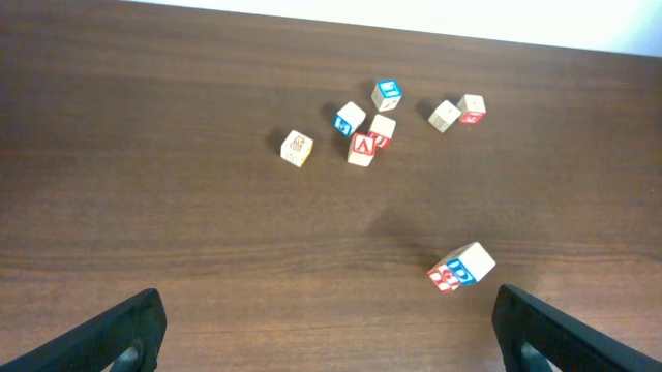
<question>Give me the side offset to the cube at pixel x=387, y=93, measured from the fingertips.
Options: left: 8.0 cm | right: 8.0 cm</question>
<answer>right: 8.0 cm</answer>
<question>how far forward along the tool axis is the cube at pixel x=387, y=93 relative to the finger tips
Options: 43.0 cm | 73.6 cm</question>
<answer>43.0 cm</answer>
